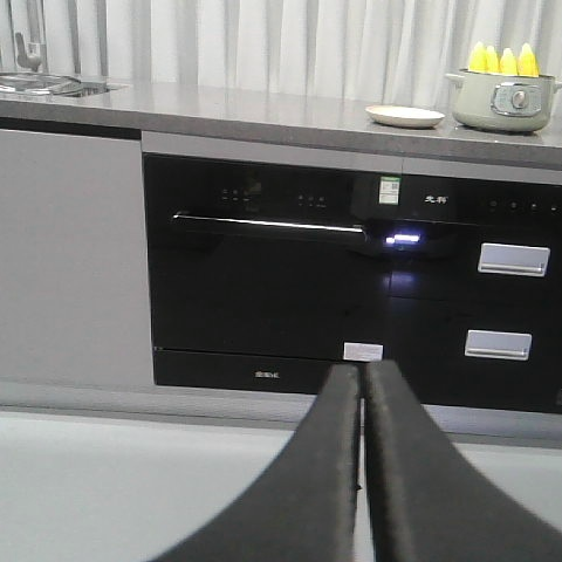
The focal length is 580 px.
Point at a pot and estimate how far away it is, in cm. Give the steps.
Position in the image: (494, 102)
Endpoints: (455, 98), (551, 105)
Span in the image = √((551 − 455)² + (105 − 98)²) = 96 px
True span ≈ 22.8 cm
Depth = focal length × true span ÷ span in the image = 580 × 22.8 ÷ 96 = 137.8 cm
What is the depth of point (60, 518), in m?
1.224
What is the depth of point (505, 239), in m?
1.389
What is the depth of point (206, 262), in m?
1.396
